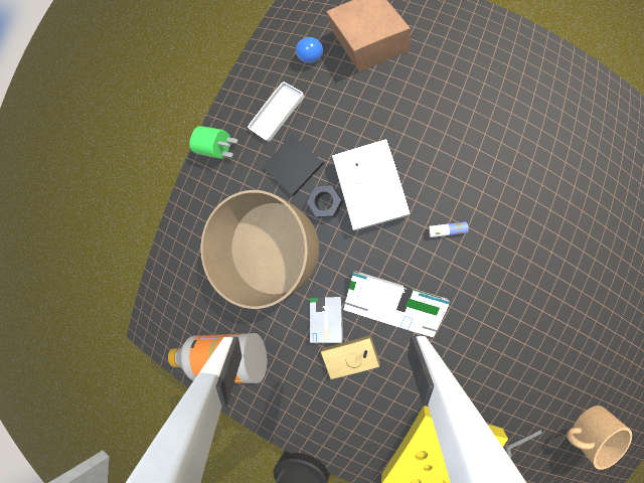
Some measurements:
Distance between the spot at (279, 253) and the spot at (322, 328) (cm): 11.7
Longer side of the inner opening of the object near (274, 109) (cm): 8.5
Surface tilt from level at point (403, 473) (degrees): 0
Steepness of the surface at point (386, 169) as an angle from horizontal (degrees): 0
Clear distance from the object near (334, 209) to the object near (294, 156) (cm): 1.9
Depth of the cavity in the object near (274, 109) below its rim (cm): 0.8
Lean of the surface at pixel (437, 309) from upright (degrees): 66
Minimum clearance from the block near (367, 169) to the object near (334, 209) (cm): 0.5
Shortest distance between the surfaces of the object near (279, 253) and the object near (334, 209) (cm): 1.0
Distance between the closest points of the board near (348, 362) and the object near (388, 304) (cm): 2.2
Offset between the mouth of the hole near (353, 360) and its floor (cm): 0.3
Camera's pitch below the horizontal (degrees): 77
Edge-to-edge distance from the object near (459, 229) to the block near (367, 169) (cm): 2.9
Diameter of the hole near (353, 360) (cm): 2.1
